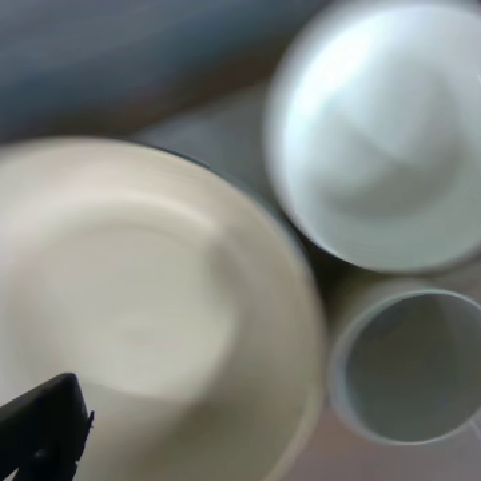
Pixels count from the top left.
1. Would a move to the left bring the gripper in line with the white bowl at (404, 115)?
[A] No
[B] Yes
[A] No
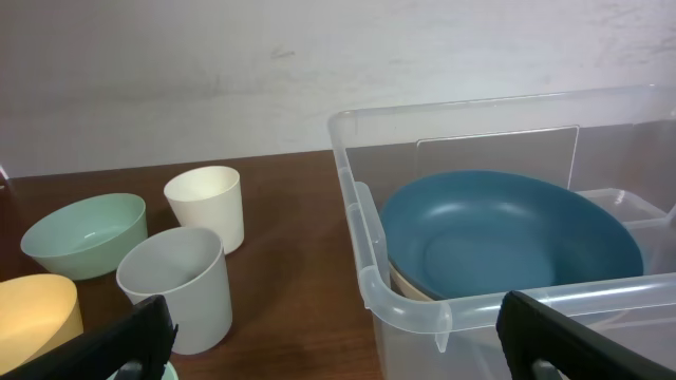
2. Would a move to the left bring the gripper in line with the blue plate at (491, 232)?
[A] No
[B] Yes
[A] No
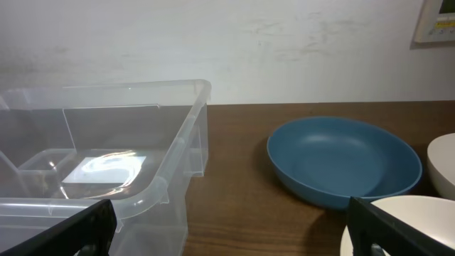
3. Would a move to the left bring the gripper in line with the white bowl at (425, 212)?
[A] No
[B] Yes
[A] No
